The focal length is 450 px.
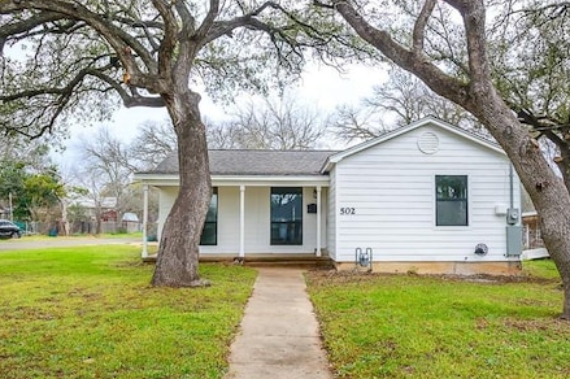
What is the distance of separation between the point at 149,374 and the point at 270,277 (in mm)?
6795

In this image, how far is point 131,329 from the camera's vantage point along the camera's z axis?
5556 millimetres

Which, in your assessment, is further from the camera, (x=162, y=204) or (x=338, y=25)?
(x=162, y=204)

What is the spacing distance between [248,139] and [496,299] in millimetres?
26511

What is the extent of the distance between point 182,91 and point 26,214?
32841 mm

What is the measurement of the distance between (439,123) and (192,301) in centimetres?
787

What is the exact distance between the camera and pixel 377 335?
5.13m

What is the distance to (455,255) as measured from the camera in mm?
11457

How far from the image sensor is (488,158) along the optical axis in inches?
455

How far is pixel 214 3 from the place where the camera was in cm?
982

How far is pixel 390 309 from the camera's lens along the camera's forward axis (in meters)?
6.54

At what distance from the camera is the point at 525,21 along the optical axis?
10.8 metres

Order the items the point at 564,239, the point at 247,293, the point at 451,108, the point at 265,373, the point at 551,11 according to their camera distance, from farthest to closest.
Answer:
the point at 451,108 > the point at 551,11 > the point at 247,293 > the point at 564,239 > the point at 265,373

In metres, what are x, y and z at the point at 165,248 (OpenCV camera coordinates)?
(-2.37, 1.19, 9.10)

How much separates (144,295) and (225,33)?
6.47 m

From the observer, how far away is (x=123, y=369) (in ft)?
13.5

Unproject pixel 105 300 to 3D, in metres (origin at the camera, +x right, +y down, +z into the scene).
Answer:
(-2.94, 1.84, 7.53)

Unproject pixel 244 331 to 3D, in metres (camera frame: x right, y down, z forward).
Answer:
(-0.51, 1.82, 5.69)

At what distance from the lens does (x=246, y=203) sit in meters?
14.2

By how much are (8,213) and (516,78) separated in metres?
37.8

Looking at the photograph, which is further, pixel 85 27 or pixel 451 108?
pixel 451 108

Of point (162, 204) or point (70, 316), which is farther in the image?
point (162, 204)

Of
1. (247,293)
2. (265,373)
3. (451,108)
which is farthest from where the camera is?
(451,108)
